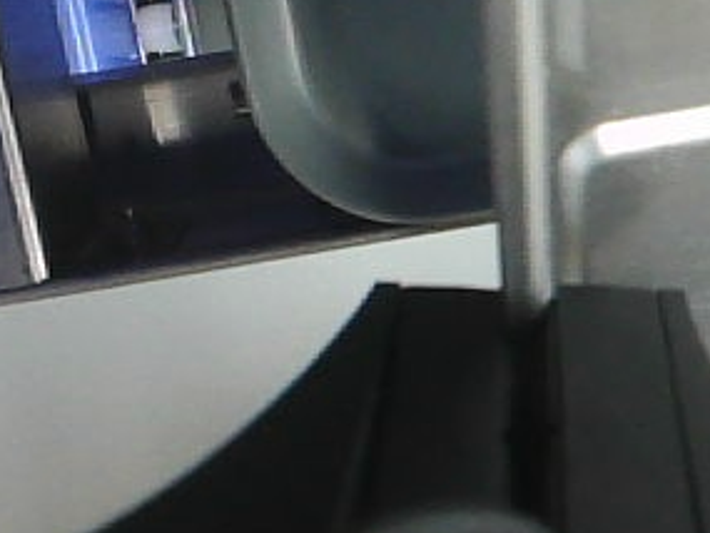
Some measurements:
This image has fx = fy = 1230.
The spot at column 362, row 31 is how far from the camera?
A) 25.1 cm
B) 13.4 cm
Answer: A)
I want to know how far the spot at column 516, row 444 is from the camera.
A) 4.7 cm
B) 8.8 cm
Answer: B)
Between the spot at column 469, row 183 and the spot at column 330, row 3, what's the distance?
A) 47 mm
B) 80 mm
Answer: A)
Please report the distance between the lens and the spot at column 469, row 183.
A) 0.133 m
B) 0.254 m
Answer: B)
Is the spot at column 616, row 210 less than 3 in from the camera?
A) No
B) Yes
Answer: A)
